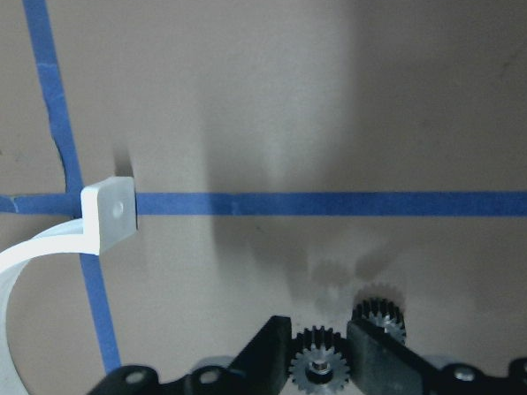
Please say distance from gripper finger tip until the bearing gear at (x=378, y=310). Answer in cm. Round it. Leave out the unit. 3
